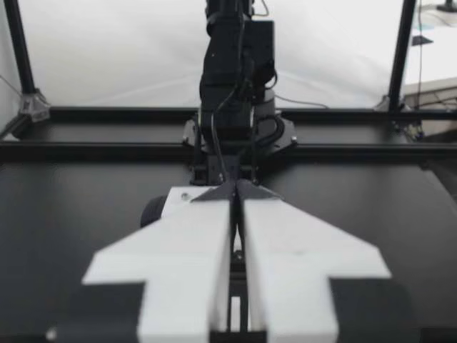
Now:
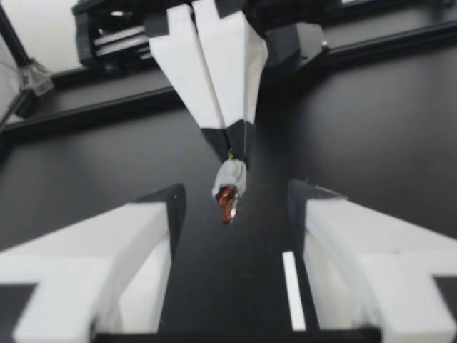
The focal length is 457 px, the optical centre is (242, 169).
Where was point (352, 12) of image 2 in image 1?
[320, 117]
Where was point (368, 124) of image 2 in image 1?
[317, 211]
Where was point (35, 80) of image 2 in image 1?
[34, 107]
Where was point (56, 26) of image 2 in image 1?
[65, 67]
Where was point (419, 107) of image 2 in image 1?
[359, 206]
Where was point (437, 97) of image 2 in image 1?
[374, 201]
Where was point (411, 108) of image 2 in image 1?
[353, 205]
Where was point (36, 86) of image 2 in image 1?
[34, 113]
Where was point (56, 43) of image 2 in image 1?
[62, 80]
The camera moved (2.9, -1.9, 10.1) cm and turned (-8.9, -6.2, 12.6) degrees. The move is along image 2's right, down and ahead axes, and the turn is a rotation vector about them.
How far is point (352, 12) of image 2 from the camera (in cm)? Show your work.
Same point in image 1: (320, 117)
Lens distortion: small
Corrected for the turn = (320, 117) rotated by (8.9, 6.2, -12.6) degrees = (353, 19)
Shift in y = 19 - 12 = 7 px, too small to triangulate
Estimated depth ≈ 76.2 cm
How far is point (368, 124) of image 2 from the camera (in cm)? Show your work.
Same point in image 1: (317, 211)
Lens distortion: small
Corrected for the turn = (317, 211) rotated by (8.9, 6.2, -12.6) degrees = (368, 117)
Shift in y = 117 - 124 = -7 px, too small to triangulate
Estimated depth ≈ 51.1 cm
